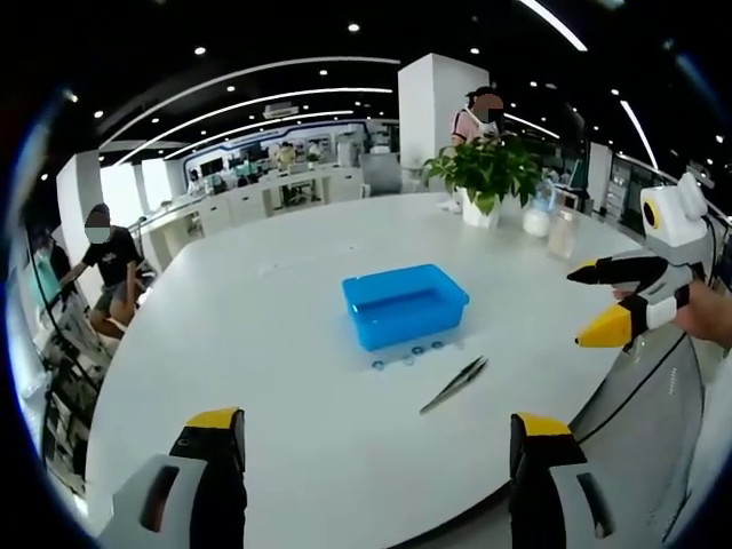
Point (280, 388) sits 290 millimeters from the camera.
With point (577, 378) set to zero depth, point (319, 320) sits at 144 millimeters.
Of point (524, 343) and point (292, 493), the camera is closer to point (292, 493).
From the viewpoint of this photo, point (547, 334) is 341 millimeters away.
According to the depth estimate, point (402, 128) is 3071 millimeters from the camera.
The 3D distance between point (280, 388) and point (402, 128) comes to 3895 millimeters.
